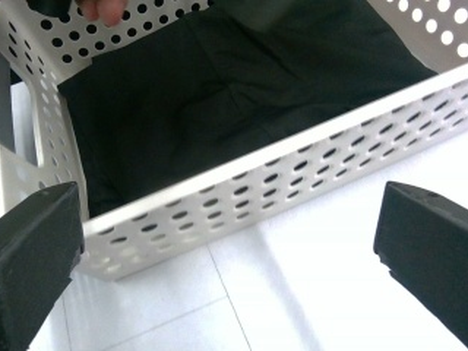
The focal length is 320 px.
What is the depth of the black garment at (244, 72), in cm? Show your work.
True span ≈ 24.0 cm
Edge pixels: (77, 142), (377, 18)
Span in pixels = sqrt((377 - 77)^2 + (142 - 18)^2) = 325 px
Depth = focal length * true span / span in pixels = 320 * 24.0 / 325 = 23.6 cm
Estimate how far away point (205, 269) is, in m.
0.18
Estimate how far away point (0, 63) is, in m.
0.19
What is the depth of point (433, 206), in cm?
7.3
